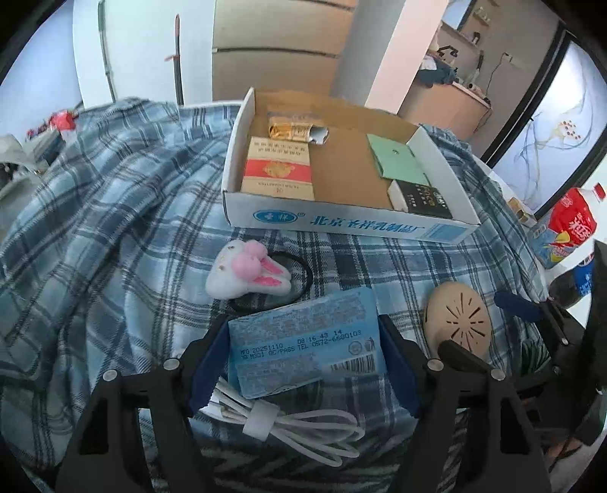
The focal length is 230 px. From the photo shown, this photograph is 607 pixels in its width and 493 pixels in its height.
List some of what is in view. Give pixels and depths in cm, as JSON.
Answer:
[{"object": "light-blue soft tissue pack", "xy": [305, 345], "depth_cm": 9.9}]

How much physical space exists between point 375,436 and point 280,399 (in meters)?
0.07

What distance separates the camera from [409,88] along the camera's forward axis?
102.7cm

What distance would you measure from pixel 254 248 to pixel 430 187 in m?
0.21

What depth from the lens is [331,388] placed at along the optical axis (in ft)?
0.42

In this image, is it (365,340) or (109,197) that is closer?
(365,340)

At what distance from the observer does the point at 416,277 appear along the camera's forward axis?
0.19m

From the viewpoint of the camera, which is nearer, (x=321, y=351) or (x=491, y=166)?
(x=321, y=351)

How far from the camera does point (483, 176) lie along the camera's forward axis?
25.5 centimetres

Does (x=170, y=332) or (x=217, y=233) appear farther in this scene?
(x=217, y=233)

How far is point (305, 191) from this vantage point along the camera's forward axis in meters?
0.18

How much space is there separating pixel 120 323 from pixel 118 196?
0.10 metres

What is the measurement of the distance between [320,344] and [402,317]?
0.10m

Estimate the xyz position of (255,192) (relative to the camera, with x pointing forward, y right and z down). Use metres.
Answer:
(0.165, -0.035, -0.047)

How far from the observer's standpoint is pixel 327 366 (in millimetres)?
95

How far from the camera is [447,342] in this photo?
13.2cm

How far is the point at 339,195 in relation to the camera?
0.21 metres

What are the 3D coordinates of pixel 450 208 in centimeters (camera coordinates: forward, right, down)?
(23.0, 17.2, -5.5)
